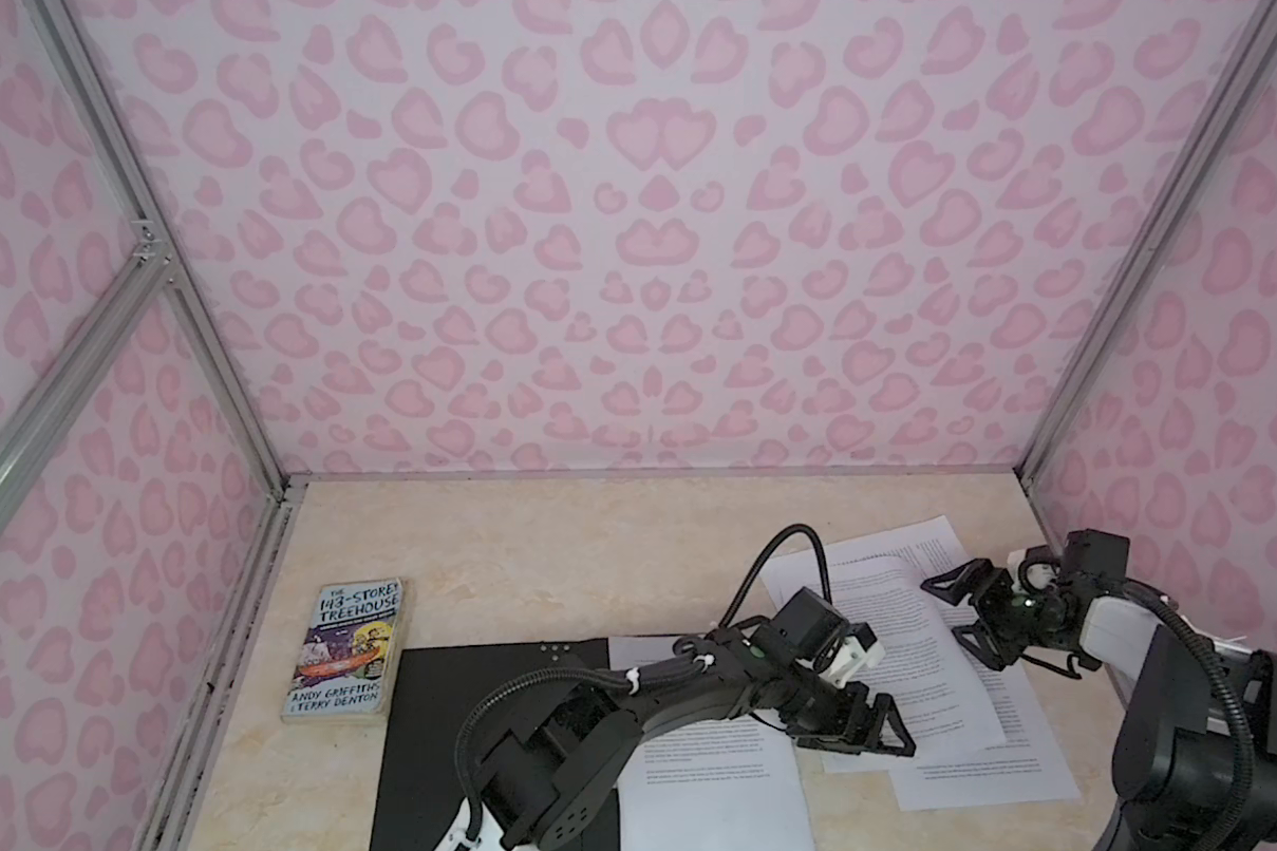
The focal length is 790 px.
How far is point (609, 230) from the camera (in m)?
0.97
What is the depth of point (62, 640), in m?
0.82
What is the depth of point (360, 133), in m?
0.88
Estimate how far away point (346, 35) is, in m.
0.81
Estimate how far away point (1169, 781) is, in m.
0.52
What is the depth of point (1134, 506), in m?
1.04
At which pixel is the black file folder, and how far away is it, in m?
(431, 677), 1.037 m
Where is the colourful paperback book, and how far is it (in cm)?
(343, 670), 98.7 cm
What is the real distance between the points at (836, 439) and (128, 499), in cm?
97.2
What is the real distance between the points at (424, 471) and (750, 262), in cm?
59.4
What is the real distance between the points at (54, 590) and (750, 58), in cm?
90.7
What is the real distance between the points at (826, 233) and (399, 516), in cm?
71.5
